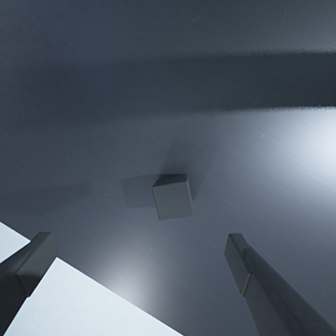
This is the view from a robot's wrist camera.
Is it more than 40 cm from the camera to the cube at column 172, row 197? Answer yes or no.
no
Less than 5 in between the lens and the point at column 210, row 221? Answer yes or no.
no
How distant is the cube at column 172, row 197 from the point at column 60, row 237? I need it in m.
It comes to 0.211 m.
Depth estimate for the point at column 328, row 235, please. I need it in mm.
The camera is 212 mm from the point at column 328, row 235.
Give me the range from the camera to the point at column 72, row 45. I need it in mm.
The camera is 212 mm from the point at column 72, row 45.
